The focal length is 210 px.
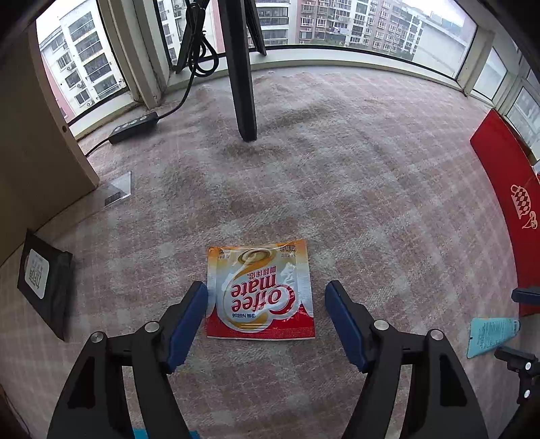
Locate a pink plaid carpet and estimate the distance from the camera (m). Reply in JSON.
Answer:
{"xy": [354, 176], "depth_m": 0.155}

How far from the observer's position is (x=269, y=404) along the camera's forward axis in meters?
0.091

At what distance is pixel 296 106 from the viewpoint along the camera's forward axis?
0.191 metres

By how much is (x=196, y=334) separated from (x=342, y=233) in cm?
11.5

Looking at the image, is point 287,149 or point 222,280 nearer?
point 222,280

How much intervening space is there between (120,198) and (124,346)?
13.7 centimetres

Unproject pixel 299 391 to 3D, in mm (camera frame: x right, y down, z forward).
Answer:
(20, 96, 95)

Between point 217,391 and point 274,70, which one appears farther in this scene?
point 274,70

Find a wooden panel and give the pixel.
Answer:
(37, 142)

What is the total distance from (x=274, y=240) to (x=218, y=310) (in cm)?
5.6

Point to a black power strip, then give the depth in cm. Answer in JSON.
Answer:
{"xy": [135, 127], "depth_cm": 17.2}

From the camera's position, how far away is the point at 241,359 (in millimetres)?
104

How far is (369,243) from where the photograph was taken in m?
0.132

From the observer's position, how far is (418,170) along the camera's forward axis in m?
0.162

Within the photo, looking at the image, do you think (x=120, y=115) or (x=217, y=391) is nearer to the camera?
(x=217, y=391)

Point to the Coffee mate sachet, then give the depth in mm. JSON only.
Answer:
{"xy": [260, 290], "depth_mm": 119}

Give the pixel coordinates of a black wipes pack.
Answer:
(46, 284)

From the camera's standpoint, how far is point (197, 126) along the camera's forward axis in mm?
181

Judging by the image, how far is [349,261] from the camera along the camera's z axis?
0.418ft

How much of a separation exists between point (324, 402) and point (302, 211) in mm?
129

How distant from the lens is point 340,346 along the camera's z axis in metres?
0.106

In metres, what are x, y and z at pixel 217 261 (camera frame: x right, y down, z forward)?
(-0.031, 0.020, 0.126)

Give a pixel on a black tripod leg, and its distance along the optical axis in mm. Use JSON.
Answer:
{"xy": [241, 74], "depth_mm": 130}
